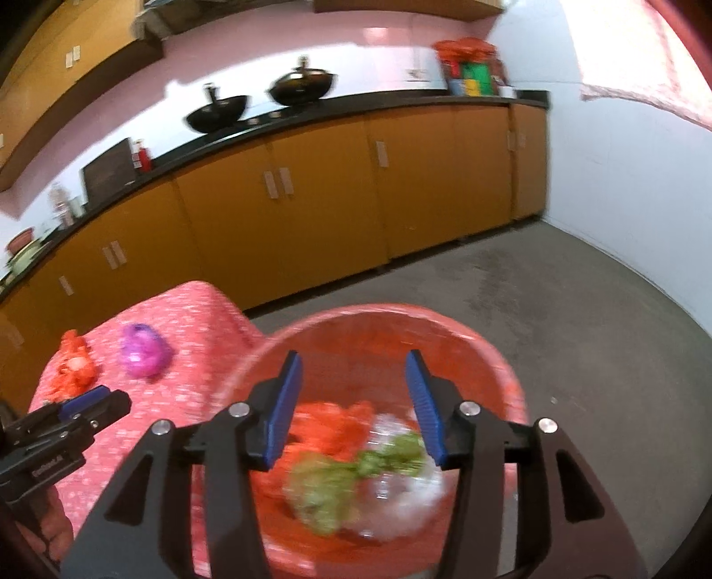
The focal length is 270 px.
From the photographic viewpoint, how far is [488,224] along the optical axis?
129.6 cm

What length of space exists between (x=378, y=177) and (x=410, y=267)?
45.5 centimetres

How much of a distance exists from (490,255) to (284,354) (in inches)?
47.95

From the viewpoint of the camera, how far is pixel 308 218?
101.4 cm

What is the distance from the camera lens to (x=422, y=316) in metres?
0.280

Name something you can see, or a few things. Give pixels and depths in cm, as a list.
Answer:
- round orange plastic basket [443,322]: 26.7 cm

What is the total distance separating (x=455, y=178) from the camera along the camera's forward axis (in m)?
1.105

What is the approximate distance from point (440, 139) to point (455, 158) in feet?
0.395

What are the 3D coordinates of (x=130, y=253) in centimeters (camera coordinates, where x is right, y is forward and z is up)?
(-90.2, 81.6, 14.8)

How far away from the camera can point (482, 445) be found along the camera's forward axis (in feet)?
0.194

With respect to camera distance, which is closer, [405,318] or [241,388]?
[241,388]

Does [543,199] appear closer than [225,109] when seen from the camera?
No

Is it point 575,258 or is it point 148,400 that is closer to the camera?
point 148,400

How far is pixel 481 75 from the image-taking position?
1.139 metres

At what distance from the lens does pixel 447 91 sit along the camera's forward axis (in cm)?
131.5

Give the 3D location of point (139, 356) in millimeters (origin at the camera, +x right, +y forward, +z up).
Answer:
(-255, 241, -78)

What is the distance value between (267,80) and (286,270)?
41.53 inches

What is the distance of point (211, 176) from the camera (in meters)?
0.812
